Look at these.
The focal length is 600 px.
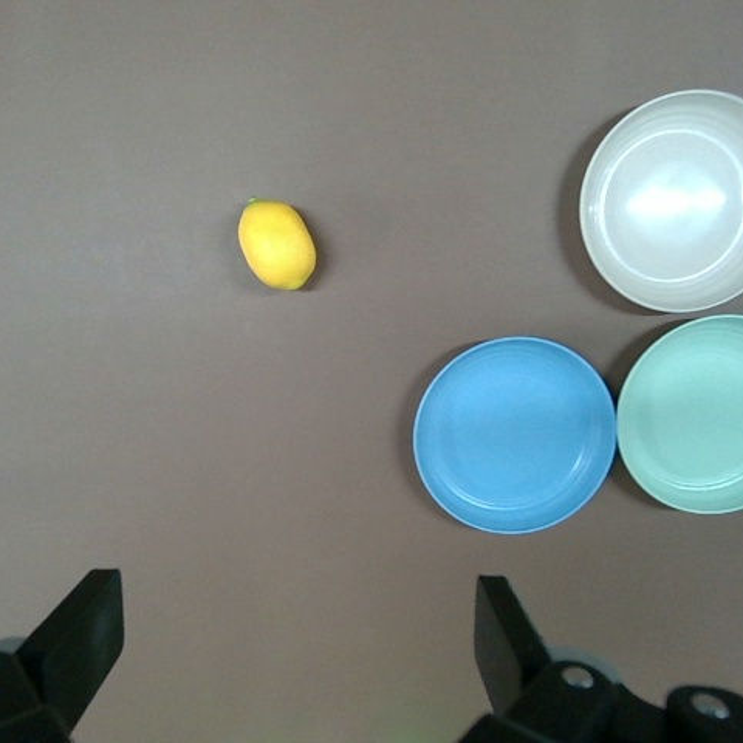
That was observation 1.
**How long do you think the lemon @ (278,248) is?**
In the real world, the longest dimension of the lemon @ (278,248) is about 87 mm.

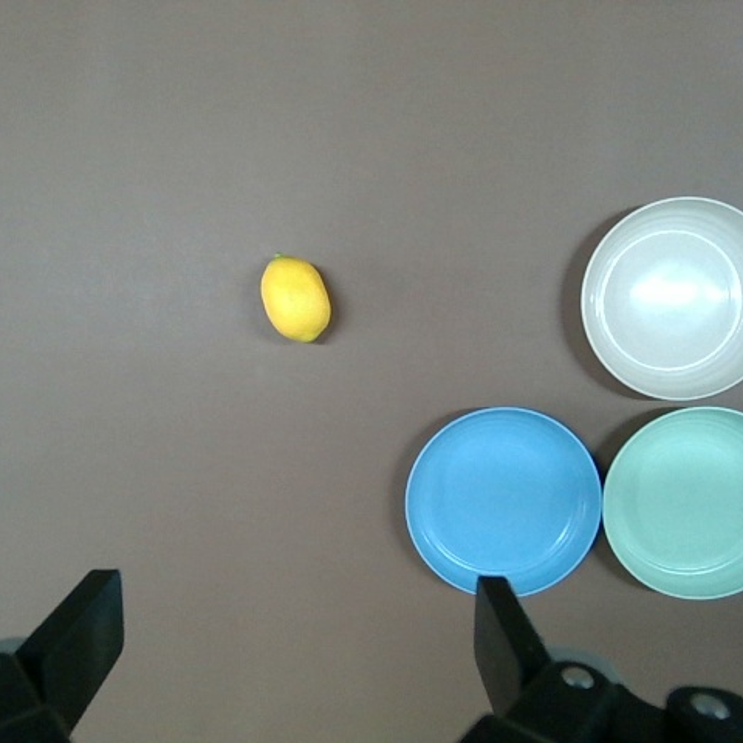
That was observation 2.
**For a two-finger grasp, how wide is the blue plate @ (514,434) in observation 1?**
The span of the blue plate @ (514,434) in observation 1 from edge to edge is 200 mm.

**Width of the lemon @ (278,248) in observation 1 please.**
The true width of the lemon @ (278,248) in observation 1 is 62 mm.

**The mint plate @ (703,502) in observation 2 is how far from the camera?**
The scene depth at the mint plate @ (703,502) in observation 2 is 613 mm.

